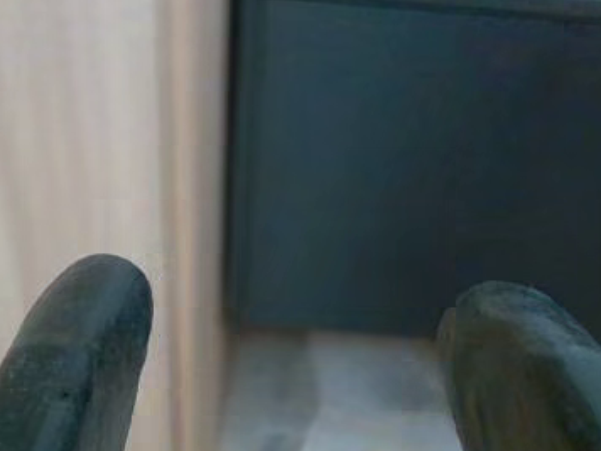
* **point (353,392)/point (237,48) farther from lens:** point (353,392)
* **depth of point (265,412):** 88cm
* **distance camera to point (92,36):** 36cm
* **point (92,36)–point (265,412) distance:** 63cm
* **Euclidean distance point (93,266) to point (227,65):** 47cm
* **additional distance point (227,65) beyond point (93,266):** 45cm
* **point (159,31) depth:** 36cm
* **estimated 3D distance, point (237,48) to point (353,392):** 55cm
